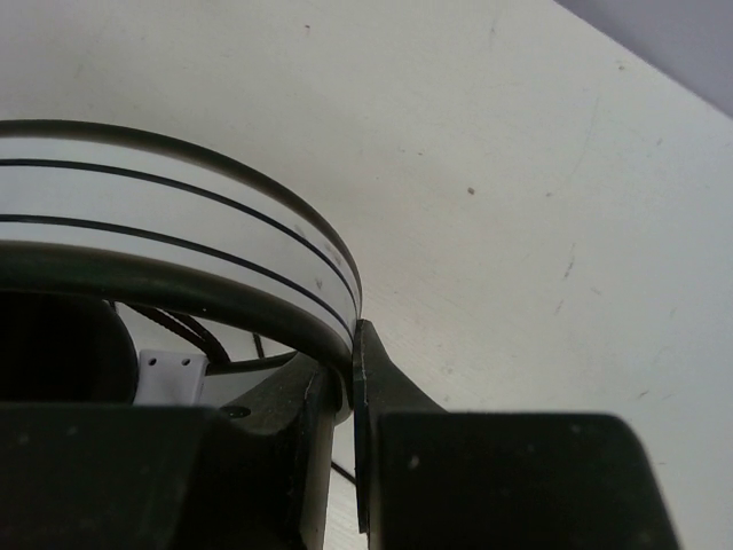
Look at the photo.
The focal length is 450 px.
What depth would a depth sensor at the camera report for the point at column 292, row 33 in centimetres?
Around 40 cm.
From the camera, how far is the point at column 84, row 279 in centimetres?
Around 7 cm.
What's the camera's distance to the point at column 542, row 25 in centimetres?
Around 43 cm.
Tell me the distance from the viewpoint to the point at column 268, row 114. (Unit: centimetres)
Around 38 cm.
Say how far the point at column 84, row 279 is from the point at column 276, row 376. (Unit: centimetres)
Around 4 cm.
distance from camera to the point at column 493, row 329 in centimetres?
Around 38 cm.
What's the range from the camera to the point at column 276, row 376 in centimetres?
Around 10 cm.
